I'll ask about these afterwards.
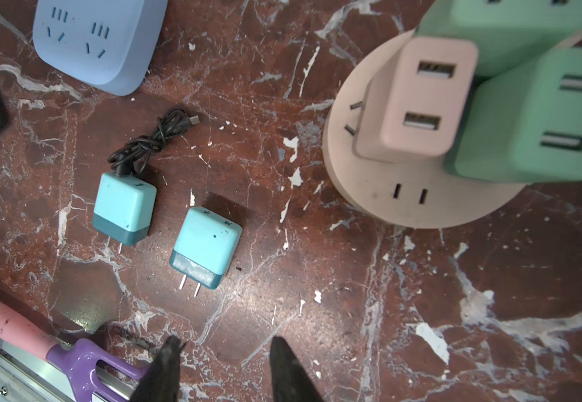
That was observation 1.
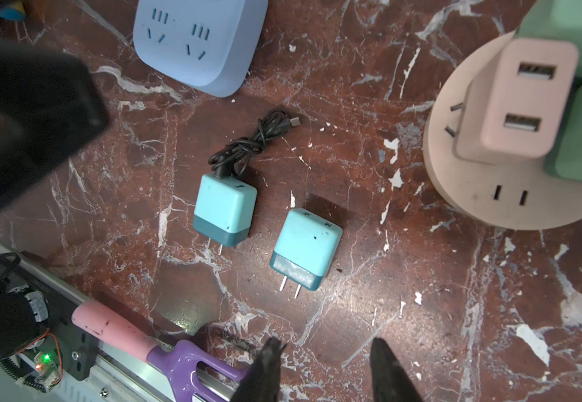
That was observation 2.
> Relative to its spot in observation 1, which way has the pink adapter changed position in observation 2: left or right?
right
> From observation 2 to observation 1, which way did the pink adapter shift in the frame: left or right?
left
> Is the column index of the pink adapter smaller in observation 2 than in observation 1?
no
